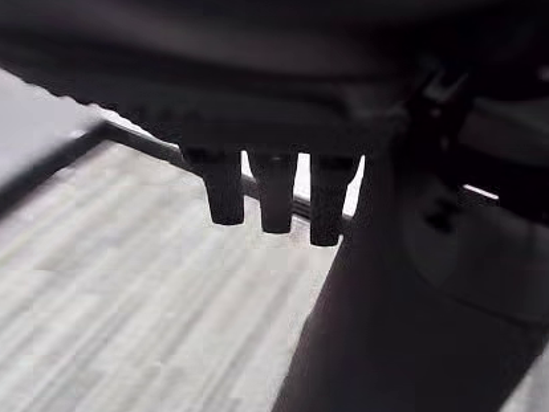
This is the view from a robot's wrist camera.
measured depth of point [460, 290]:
0.08 m.
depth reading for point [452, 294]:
0.08 m.
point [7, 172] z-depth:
0.90 m.
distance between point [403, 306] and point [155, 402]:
0.62 m.
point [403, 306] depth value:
0.09 m.
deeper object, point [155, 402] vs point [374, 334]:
Point [155, 402].
